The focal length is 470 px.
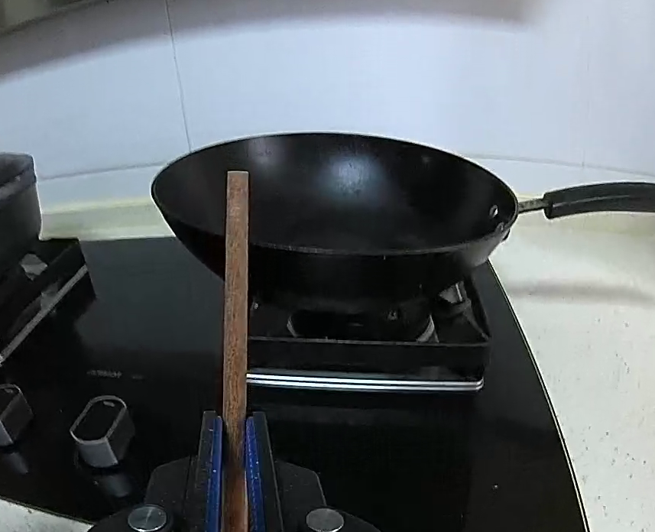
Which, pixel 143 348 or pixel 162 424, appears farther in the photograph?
pixel 143 348

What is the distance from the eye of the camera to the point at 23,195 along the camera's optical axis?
1.415 ft

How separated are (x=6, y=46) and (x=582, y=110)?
0.909 m

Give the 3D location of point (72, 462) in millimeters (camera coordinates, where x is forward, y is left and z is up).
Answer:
(295, 188, -148)

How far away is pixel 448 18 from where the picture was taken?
0.573 metres

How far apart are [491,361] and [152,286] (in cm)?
38.4

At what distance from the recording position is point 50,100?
63.8cm

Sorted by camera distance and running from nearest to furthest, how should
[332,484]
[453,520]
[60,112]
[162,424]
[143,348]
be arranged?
[453,520] < [332,484] < [162,424] < [143,348] < [60,112]

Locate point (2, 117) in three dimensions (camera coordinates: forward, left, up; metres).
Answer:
(0.648, 0.543, 0.278)

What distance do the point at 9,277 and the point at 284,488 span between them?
52.9 cm

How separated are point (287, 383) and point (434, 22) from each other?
50.9 centimetres

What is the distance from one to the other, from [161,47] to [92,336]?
42.8cm

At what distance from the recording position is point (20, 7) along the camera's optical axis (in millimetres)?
476

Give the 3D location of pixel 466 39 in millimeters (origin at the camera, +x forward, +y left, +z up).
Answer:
(585, -205, 313)

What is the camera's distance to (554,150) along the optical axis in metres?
0.648

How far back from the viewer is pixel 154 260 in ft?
1.943

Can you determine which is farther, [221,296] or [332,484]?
[221,296]

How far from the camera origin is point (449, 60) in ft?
1.970

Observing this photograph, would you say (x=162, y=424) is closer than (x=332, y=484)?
No

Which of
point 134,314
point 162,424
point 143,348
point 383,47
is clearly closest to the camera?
point 162,424

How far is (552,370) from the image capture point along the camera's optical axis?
397 mm

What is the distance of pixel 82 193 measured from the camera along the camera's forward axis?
0.718 metres

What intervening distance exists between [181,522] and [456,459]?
0.917 feet
